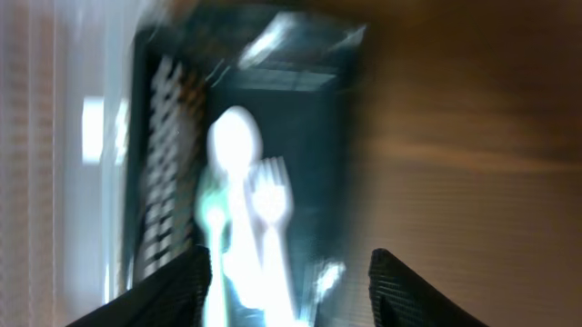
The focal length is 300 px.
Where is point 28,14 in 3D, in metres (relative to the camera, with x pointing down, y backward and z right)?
(-0.136, -0.271, -0.240)

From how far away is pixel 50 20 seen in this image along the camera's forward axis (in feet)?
0.88

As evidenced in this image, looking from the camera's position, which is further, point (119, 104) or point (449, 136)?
point (119, 104)

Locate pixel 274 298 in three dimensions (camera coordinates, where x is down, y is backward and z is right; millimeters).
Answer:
(120, -258, -12)

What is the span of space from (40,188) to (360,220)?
0.28 metres

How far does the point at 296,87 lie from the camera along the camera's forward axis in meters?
0.25

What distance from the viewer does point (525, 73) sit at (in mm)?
235

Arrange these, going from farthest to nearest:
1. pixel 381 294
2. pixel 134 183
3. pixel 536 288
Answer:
1. pixel 536 288
2. pixel 134 183
3. pixel 381 294

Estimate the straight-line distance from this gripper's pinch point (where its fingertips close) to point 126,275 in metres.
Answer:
0.15

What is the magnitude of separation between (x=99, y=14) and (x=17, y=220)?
0.20m

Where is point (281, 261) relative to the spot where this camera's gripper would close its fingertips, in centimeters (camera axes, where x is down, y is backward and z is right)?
(5.2, -16.3, -0.6)

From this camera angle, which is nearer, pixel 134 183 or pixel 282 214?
pixel 134 183

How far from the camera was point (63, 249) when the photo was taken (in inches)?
10.77

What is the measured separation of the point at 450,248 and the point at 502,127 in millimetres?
108

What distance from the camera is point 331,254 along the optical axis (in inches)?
10.03

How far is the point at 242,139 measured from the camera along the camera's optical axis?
0.26 meters

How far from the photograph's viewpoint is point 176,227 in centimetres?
23.6

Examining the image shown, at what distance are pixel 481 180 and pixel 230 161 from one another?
0.691 feet

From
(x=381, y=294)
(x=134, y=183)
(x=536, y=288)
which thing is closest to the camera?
(x=381, y=294)

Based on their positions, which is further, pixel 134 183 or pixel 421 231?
pixel 421 231

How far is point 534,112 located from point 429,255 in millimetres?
144

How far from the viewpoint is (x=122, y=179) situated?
269 mm

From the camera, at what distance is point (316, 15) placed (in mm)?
250

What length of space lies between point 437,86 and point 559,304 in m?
0.20

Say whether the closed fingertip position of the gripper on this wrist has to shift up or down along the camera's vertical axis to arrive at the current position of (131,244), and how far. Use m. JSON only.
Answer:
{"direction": "down", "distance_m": 0.020}

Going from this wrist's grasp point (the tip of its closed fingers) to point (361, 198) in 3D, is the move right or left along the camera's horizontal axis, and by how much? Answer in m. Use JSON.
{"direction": "right", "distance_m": 0.062}

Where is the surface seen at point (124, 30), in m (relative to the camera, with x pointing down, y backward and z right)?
(-0.118, -0.262, -0.147)
